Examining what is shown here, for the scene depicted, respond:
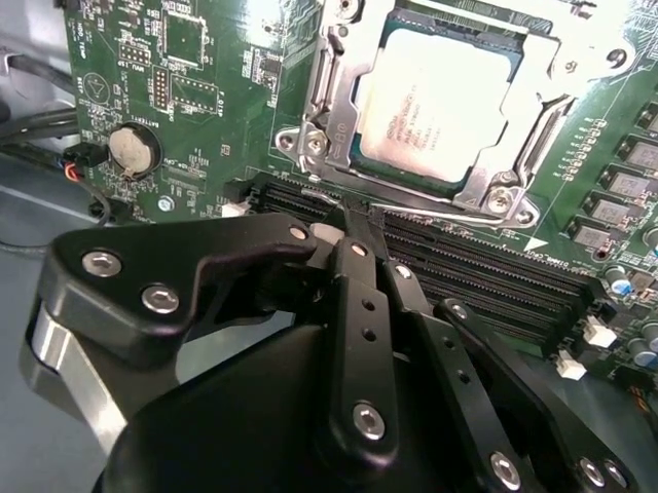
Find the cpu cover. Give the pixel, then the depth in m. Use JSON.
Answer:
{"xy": [319, 124], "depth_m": 0.147}

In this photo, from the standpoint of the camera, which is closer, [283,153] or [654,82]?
[654,82]

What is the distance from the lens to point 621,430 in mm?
160

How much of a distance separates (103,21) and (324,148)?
97mm

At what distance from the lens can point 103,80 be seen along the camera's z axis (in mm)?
165

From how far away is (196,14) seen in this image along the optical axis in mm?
143

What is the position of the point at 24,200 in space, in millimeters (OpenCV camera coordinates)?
(-149, -22, 198)

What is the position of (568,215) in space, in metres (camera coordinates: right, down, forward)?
(0.087, -0.011, 0.146)

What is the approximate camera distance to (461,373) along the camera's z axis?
85 mm

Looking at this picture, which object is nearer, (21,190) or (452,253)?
(452,253)

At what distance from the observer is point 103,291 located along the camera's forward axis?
6.5 cm

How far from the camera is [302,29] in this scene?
0.448ft

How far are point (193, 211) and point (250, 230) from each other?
98mm

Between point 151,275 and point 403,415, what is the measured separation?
5.3cm

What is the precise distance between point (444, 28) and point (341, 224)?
6.8cm

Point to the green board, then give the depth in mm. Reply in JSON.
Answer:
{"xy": [205, 62], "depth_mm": 151}

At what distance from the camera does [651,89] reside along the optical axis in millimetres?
121

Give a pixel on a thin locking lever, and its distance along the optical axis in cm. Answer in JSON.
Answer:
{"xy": [455, 216], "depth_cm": 15.5}

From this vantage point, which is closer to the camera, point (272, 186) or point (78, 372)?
point (78, 372)

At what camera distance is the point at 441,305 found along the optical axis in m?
0.12
